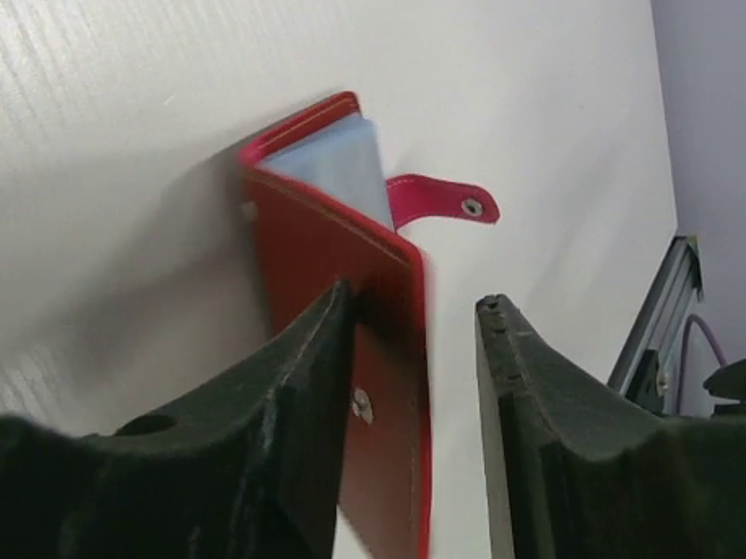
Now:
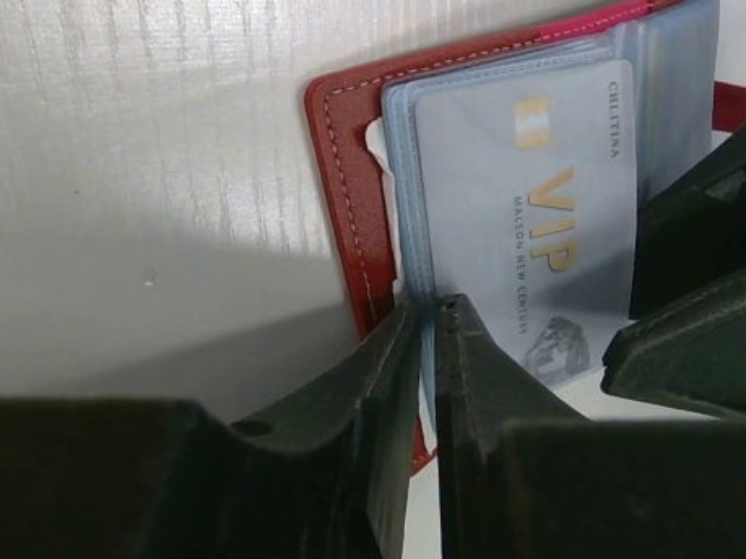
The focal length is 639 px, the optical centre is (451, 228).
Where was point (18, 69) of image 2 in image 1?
out of view
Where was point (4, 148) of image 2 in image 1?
out of view
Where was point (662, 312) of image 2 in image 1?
moved
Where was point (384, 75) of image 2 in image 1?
moved
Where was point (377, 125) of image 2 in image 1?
moved
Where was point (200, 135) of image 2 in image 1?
out of view
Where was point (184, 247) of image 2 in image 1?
out of view
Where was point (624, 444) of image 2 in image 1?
on the gripper
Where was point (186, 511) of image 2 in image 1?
on the gripper
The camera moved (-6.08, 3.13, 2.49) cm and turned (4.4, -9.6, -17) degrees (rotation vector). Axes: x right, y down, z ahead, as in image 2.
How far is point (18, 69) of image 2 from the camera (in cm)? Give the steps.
Same point in image 1: out of view, so can't triangulate
Depth by eye ≈ 8.9 cm
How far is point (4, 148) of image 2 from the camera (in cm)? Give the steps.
Same point in image 1: out of view, so can't triangulate
Depth by eye ≈ 8.9 cm
